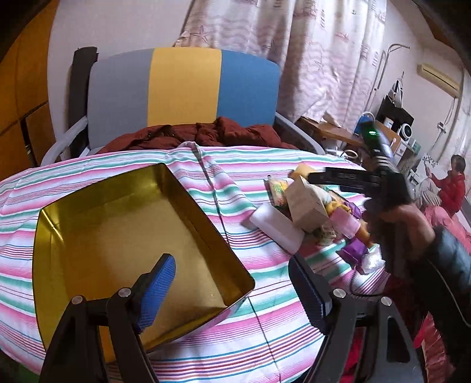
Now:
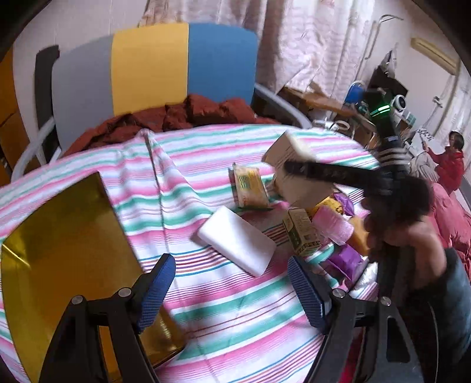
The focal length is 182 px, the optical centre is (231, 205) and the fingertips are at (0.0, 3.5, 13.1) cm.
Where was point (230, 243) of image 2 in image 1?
[273, 227]
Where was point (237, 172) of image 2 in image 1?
[272, 181]
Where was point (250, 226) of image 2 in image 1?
[286, 218]
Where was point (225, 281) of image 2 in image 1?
[269, 255]
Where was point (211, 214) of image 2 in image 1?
[256, 207]
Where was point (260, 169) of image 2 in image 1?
[288, 182]
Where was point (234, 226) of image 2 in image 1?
[276, 216]
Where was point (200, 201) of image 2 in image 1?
[246, 198]
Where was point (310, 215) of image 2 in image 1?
[327, 216]
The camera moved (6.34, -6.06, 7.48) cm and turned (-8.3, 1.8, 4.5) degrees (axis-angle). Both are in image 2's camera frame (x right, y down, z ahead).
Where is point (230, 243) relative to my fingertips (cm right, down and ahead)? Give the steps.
Same point in image 1: (273, 227)
Lens distortion: small
Without the rotation = (273, 227) rotated by (8.3, -1.8, -4.5) degrees = (267, 197)
Parallax in y = 197 − 243 = -46 px
Pixels from centre = 197 − 205 = -8 px
Depth = (focal length × move down − pixels from centre × move ahead) ÷ parallax = (182 × (-6.06) − (-8) × 7.48) ÷ (-46) = (-1102.92 − (-59.84)) ÷ (-46) = -1043.08 ÷ (-46) = 22.7 cm
Right of the camera = (x − centre x) × depth ÷ focal length = (230 − 231) × 22.7 ÷ 182 = -0.1 cm
Down from the camera = (y − centre y) × depth ÷ focal length = (243 − 205) × 22.7 ÷ 182 = 4.7 cm
From the fingertips = (right, down, depth) − fingertips = (-0.1, 4.7, 22.7) − (0.0, 3.5, 13.1) = (-0.1, 1.2, 9.6) cm
Is that point where the fingertips would close? no
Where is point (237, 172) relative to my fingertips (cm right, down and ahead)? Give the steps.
Same point in image 1: (272, 181)
Lens distortion: small
Without the rotation = (272, 181) rotated by (8.3, -1.8, -4.5) degrees = (264, 151)
Parallax in x = 264 − 237 = 27 px
Pixels from centre = 264 − 231 = 33 px
Depth = (focal length × move right − pixels from centre × move ahead) ÷ parallax = (182 × 6.34 − 33 × 7.48) ÷ 27 = (1153.88 − 246.84) ÷ 27 = 907.04 ÷ 27 = 33.6 cm
Right of the camera ≈ 1.1 cm
Down from the camera ≈ -6.3 cm
From the fingertips = (right, down, depth) − fingertips = (1.1, -6.3, 33.6) − (0.0, 3.5, 13.1) = (1.1, -9.8, 20.5) cm
Is that point where the fingertips would close? no
